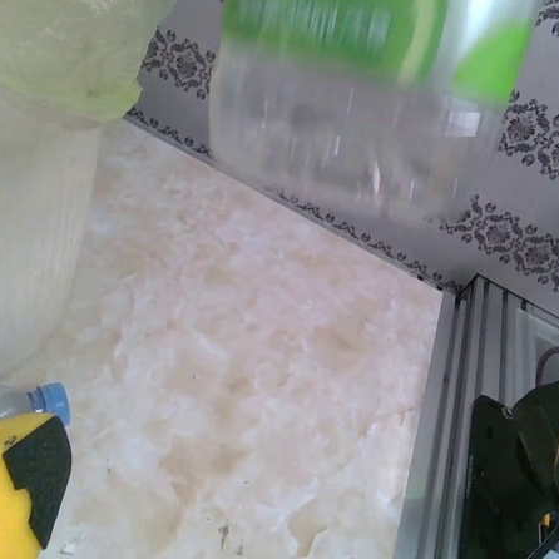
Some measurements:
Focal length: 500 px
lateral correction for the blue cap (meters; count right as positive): -0.177
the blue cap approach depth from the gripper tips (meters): 0.185
